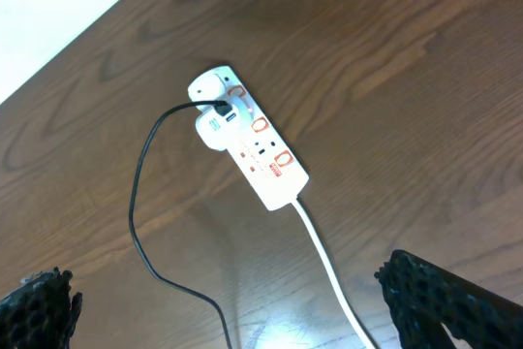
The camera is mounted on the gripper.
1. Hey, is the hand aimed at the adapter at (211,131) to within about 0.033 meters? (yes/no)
no
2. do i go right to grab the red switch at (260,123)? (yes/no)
yes
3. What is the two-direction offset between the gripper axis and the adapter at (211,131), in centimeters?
0.8 to the left, 4.3 down
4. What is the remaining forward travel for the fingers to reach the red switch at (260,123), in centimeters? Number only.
32.6
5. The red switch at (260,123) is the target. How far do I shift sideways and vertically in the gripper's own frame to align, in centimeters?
5.5 to the right, 4.0 down
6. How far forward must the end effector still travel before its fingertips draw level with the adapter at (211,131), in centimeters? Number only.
30.3
